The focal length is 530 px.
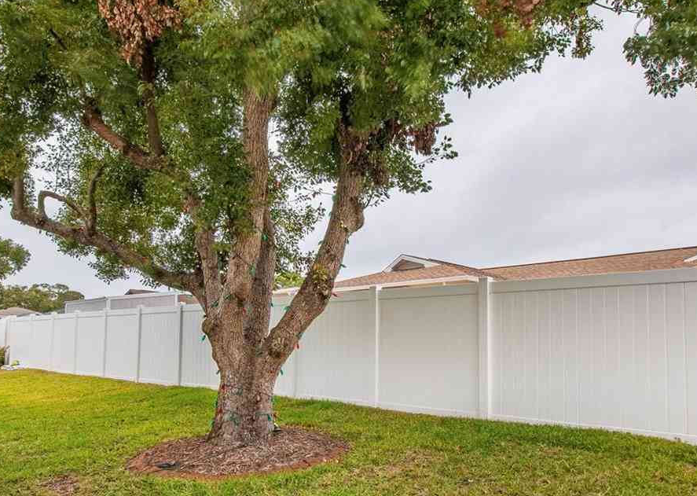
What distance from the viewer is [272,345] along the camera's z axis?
5.61m

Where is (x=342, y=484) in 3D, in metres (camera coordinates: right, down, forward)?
(-0.05, 2.08, 4.39)

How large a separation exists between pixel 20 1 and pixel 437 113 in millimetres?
4458

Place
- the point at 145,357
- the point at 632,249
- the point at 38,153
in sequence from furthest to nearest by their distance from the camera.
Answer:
the point at 632,249 → the point at 145,357 → the point at 38,153

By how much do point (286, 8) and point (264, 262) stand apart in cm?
273

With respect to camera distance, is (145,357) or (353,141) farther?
(145,357)

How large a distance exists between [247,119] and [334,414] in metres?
4.11

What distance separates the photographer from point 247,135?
5.86 meters

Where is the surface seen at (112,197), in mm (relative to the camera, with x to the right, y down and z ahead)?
(-3264, -662, 7367)

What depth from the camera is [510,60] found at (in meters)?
5.56

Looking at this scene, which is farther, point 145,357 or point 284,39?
point 145,357

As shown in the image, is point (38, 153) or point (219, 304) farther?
point (38, 153)

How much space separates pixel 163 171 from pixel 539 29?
415cm

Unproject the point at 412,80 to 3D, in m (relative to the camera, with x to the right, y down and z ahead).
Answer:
(0.49, -1.26, 4.26)

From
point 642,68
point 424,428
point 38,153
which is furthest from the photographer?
point 38,153

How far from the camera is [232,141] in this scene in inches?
216

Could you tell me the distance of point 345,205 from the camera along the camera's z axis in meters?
5.76

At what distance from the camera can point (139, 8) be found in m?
5.14

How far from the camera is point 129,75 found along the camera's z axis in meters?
5.80

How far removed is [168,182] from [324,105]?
1.92 meters

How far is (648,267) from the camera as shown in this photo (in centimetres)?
1371

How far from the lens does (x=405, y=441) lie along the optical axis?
570cm

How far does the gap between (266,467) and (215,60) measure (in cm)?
373
